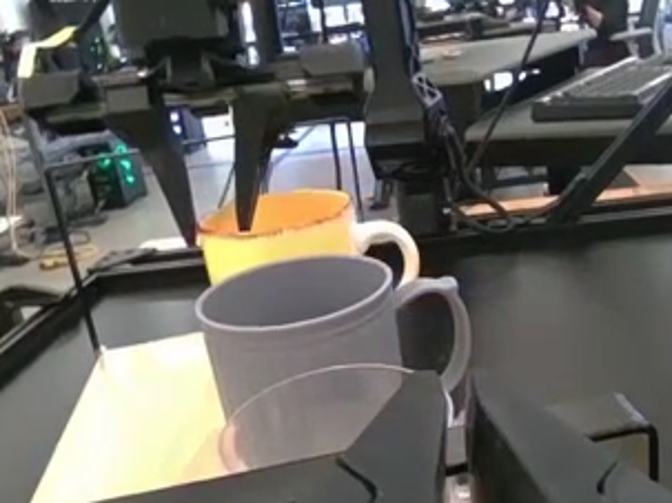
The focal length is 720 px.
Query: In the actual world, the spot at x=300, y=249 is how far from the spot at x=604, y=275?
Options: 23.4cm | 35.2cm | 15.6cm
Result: 35.2cm
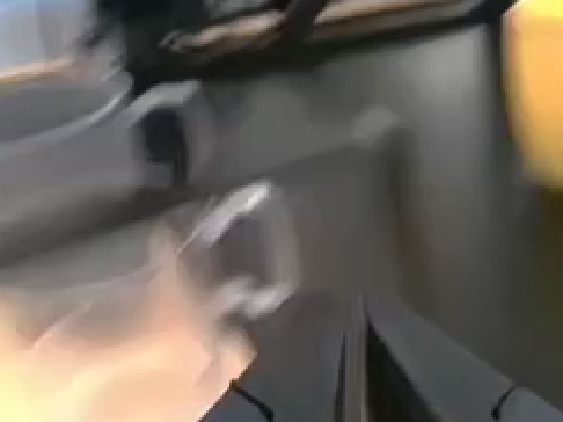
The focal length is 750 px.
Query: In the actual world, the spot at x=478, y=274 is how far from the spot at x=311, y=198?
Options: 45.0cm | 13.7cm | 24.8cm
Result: 13.7cm
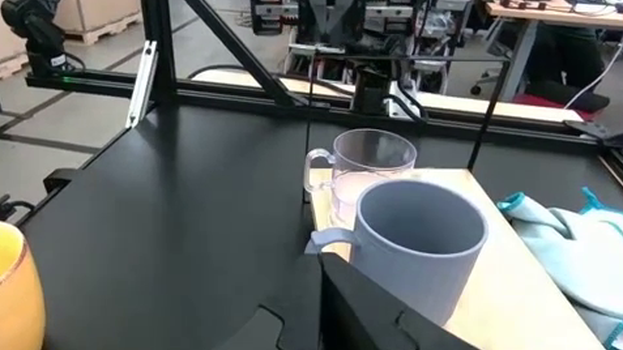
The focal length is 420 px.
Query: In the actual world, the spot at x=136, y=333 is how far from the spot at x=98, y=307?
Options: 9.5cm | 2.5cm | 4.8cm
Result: 4.8cm
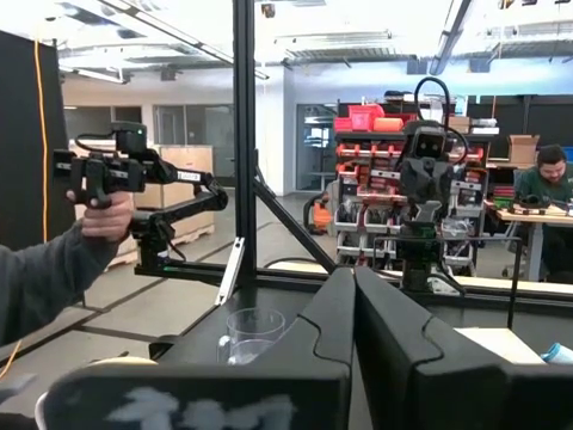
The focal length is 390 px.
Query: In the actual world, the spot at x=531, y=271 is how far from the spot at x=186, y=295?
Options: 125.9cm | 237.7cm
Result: 237.7cm
